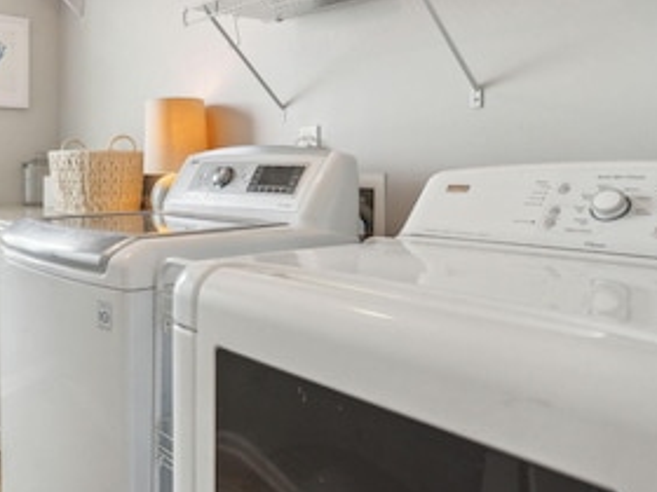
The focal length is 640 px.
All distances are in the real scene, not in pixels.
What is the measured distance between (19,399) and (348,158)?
936mm

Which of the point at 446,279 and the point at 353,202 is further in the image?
the point at 353,202

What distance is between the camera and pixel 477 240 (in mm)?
1178

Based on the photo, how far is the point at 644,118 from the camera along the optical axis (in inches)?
51.3

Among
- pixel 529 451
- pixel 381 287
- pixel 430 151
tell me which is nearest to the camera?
pixel 529 451

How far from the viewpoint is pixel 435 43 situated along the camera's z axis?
62.0 inches

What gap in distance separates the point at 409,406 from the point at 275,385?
207 millimetres

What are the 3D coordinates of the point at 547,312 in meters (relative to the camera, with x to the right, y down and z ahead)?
(0.19, 0.06, 0.63)

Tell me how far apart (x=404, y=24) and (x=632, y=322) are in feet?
3.90

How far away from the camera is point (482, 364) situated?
23.5 inches

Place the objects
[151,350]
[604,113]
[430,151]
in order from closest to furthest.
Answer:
[151,350] → [604,113] → [430,151]

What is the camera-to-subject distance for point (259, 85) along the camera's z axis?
78.9 inches

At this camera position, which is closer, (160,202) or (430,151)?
(430,151)

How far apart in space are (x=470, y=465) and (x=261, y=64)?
5.22 feet

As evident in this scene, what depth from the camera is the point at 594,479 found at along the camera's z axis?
0.54 meters

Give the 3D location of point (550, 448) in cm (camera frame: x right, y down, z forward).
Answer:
(17, 16, 56)

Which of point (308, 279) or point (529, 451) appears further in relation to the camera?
point (308, 279)

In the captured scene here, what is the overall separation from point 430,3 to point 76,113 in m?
2.02

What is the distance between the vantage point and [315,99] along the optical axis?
6.05ft

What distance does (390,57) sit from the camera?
65.4 inches

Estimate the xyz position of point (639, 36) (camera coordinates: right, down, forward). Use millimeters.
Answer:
(556, -395, 1294)

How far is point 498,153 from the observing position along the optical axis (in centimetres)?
149

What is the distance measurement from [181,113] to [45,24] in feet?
4.78
